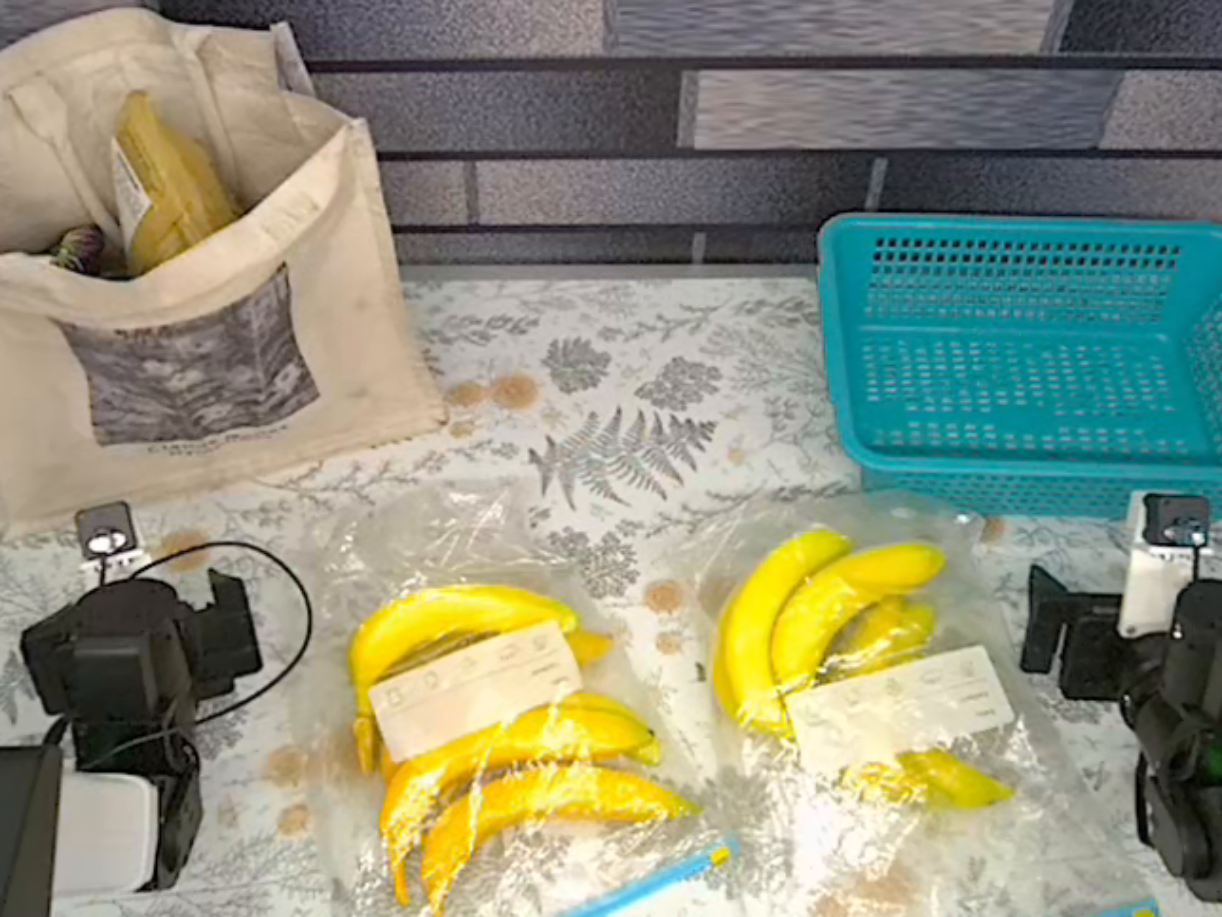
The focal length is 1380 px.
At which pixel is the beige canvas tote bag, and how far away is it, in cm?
(166, 264), 84.6 cm
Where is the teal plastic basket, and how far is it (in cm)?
(989, 369), 117.0 cm
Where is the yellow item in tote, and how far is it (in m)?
(188, 192), 0.957 m
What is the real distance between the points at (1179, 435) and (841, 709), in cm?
43.4
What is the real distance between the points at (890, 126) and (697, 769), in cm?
56.5
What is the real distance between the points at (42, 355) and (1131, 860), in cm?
79.4
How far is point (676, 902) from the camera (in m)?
0.882
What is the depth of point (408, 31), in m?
1.091
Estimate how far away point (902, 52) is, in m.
1.111
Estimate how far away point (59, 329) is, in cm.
88.5
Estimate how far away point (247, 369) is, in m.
0.954
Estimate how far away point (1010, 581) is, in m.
1.035
